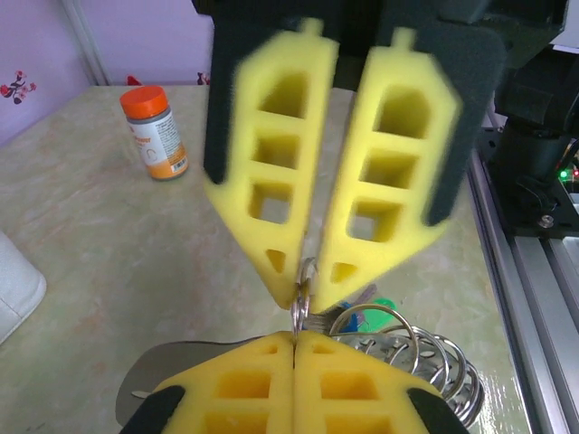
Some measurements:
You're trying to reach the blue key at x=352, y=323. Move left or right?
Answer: Right.
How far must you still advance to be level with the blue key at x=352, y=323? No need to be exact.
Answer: ~13 centimeters.
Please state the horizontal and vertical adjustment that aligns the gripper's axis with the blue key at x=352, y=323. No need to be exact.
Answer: 5 centimeters right, 14 centimeters down.
